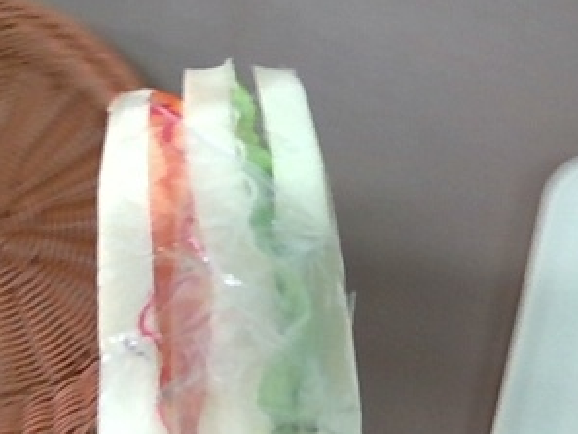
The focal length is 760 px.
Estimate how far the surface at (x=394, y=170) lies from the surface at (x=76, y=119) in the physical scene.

About 20.0 cm.

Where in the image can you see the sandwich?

(x=224, y=368)

